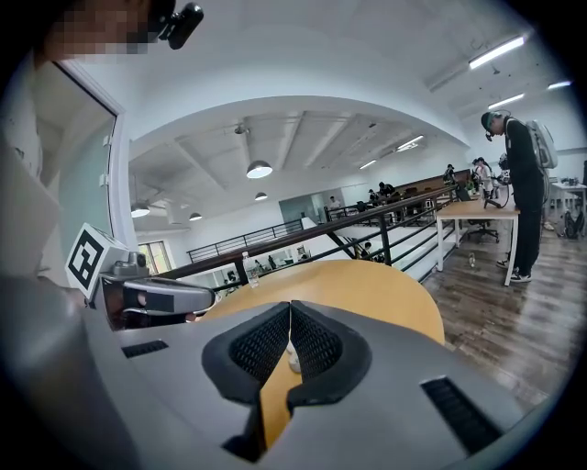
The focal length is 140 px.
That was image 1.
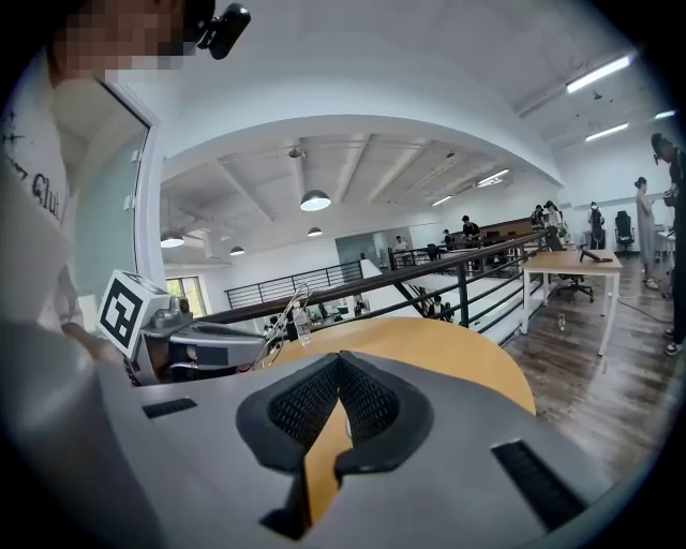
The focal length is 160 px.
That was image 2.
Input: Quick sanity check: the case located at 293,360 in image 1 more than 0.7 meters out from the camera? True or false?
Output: false
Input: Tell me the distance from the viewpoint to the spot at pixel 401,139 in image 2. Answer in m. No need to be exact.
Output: 2.9 meters
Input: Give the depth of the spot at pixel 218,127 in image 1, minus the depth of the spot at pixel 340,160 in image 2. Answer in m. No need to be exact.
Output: -1.4 meters
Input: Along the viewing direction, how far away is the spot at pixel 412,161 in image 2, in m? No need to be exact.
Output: 3.7 meters
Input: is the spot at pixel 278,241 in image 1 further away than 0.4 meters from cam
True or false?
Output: true
